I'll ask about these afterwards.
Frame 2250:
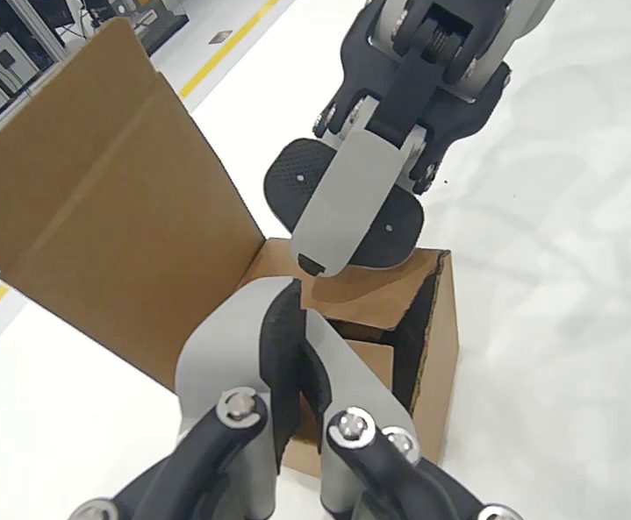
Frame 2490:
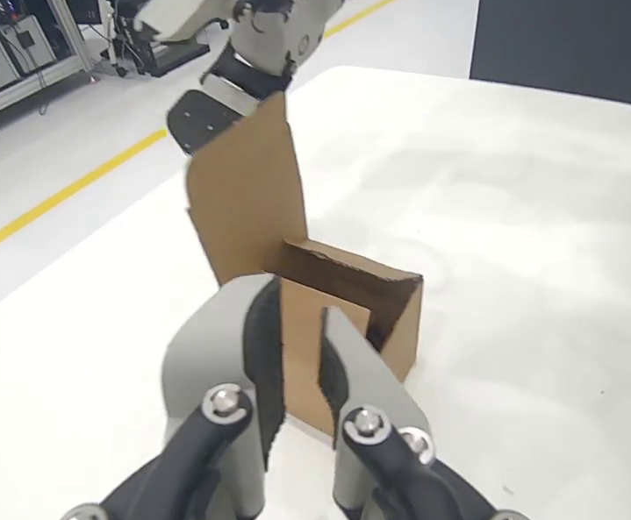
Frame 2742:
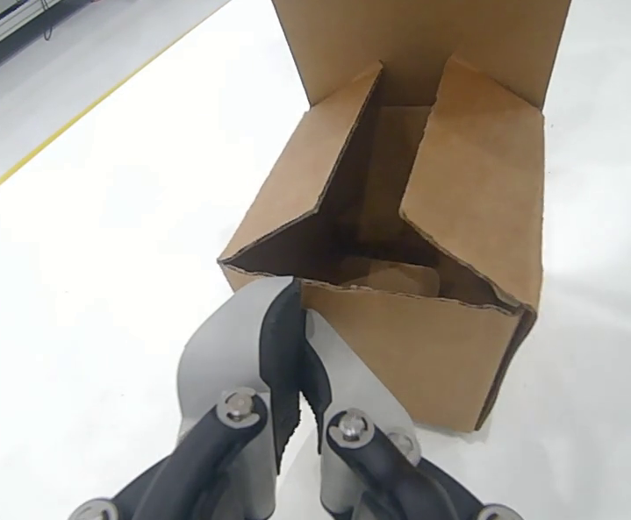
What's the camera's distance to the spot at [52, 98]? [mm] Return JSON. {"answer_mm": 1978}
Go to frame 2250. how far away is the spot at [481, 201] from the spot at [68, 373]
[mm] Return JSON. {"answer_mm": 318}
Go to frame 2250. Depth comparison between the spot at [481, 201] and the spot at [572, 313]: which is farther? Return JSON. {"answer": "spot at [481, 201]"}
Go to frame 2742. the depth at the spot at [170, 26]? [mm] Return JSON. {"answer_mm": 2169}
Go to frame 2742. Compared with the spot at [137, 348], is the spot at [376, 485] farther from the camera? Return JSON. {"answer": false}
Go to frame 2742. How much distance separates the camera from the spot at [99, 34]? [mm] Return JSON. {"answer_mm": 2323}
